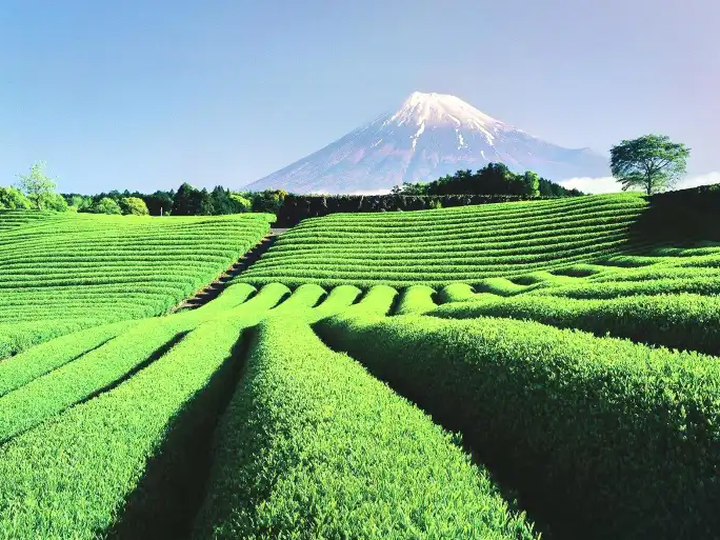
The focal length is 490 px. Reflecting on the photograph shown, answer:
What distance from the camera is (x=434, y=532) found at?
430cm

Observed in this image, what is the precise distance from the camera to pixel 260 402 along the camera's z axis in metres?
8.46

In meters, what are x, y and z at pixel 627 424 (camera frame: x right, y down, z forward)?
(3.11, 1.80, 5.63)

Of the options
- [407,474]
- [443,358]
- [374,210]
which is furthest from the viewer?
[374,210]

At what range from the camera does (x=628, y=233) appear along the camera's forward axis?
41721 millimetres

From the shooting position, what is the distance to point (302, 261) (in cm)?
4697

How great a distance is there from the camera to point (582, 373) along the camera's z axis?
23.1 feet

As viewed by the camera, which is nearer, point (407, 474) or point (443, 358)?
point (407, 474)

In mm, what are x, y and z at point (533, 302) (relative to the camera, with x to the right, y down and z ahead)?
(5214, 985, 14640)

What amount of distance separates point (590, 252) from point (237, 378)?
34.2 m

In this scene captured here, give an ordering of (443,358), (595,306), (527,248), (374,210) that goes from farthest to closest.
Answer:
(374,210) → (527,248) → (595,306) → (443,358)

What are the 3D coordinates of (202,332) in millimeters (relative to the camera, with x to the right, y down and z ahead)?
(-6276, 2480, 19538)

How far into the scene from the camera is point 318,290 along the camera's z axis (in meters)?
38.0

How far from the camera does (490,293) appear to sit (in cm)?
2967

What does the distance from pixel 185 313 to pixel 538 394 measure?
26.9 metres

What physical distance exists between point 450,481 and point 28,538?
4.63 meters

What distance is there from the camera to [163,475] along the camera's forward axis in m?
7.34

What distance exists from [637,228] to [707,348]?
38.2 meters

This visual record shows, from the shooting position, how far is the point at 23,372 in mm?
16655

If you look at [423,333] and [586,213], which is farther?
[586,213]

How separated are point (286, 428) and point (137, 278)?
3690 centimetres

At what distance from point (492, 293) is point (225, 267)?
2764cm

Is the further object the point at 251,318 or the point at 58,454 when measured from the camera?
the point at 251,318
